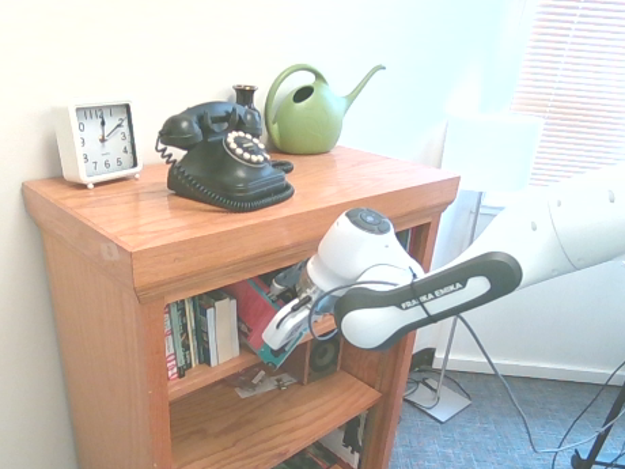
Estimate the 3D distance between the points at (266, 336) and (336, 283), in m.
0.148
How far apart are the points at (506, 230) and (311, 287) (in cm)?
31.0
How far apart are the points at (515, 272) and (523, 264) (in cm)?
1.4
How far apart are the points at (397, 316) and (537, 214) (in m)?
0.206
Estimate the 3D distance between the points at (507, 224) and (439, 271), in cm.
9.5
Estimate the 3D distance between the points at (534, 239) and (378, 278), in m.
0.212
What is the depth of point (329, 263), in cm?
83.5
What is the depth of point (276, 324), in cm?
89.0
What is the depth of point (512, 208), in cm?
67.8
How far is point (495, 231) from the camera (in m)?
0.673
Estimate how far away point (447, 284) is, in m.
0.685
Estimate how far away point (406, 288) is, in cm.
71.6
